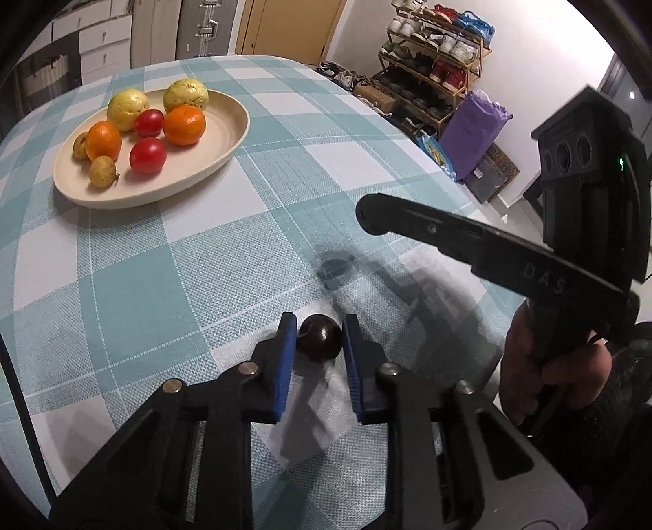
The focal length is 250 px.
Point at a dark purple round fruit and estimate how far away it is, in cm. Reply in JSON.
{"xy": [319, 338], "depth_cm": 12.9}
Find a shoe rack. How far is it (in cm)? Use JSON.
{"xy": [431, 69], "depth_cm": 130.6}
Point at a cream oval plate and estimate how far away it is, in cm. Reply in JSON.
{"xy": [228, 135], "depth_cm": 23.4}
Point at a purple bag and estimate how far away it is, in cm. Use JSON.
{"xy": [474, 130], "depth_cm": 122.2}
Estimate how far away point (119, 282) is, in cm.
13.2
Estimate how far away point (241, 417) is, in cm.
5.8
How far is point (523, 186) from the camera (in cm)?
133.8
